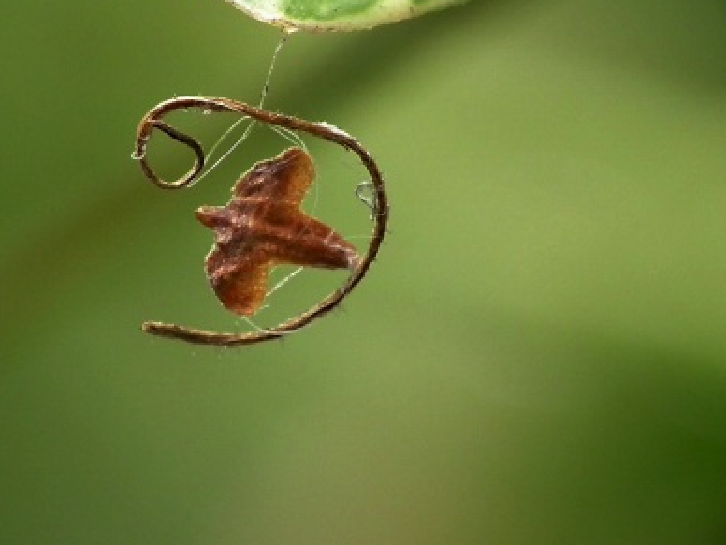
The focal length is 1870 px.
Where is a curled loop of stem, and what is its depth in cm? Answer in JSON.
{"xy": [197, 171], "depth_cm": 10.5}
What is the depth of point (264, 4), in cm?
9.6
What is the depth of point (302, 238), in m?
0.105
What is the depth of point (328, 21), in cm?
9.7
